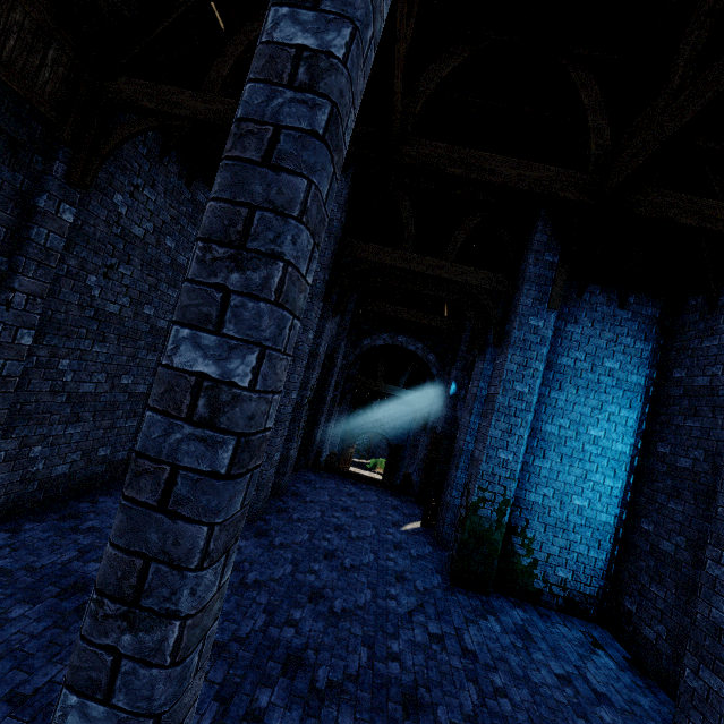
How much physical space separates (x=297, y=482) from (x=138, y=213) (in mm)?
8596

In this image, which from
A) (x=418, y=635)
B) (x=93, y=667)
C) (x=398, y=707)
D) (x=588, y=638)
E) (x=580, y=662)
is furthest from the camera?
(x=588, y=638)

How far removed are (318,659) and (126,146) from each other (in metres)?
8.45

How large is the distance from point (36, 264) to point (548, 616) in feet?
36.3

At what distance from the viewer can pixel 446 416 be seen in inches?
532

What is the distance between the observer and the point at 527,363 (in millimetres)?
7903

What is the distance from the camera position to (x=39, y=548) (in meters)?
5.30

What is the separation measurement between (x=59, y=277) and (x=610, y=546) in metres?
11.5

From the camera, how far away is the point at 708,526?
5.93m

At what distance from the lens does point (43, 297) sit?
5429 millimetres

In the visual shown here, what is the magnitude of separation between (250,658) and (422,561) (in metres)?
4.95

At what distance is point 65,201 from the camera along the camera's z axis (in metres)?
5.37

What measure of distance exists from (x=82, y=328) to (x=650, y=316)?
11467 mm

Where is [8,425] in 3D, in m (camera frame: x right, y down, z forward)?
(-5.35, 0.96, 5.48)

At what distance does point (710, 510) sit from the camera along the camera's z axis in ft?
19.6

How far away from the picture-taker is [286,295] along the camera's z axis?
1.71 meters

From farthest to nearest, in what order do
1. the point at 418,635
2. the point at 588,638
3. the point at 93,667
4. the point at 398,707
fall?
the point at 588,638
the point at 418,635
the point at 398,707
the point at 93,667

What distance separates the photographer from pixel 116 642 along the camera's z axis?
5.07ft

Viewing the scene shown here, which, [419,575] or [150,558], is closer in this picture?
[150,558]

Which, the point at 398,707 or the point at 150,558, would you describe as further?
the point at 398,707

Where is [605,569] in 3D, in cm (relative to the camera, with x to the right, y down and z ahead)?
(519, 442, 771)

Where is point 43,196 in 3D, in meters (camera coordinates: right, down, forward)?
(-4.53, -2.35, 5.16)

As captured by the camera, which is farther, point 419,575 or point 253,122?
point 419,575
